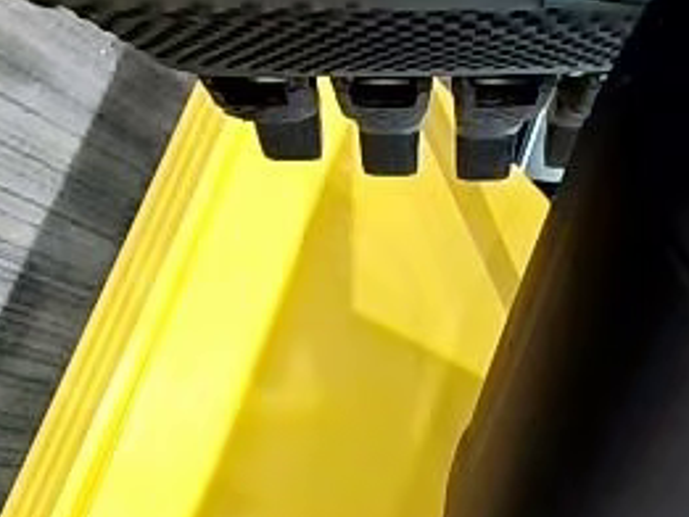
**Pixel (x=603, y=106) and pixel (x=328, y=349): distance, in centimetres?**
50.5 cm

**Depth of pixel (x=328, y=349) from the viewer, in centimetres?**
56.0 cm

**Camera distance of pixel (x=603, y=106), in centimetres?**
6.2 cm

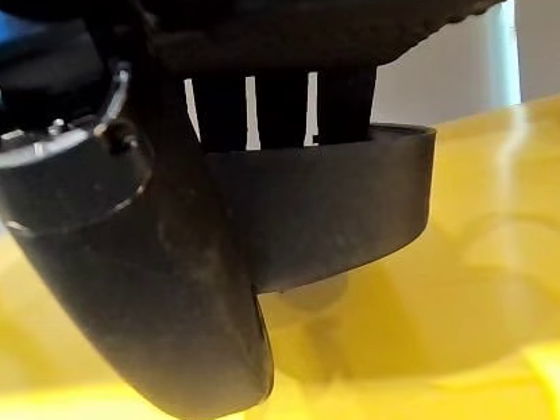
**Pixel (x=194, y=134) and pixel (x=289, y=413): distance, in centimetres?**
8.9 cm

**Depth of pixel (x=289, y=413) from the viewer, in centimetres?**
11.5 cm

**Camera distance of pixel (x=103, y=322), in centimetres?**
5.7 cm

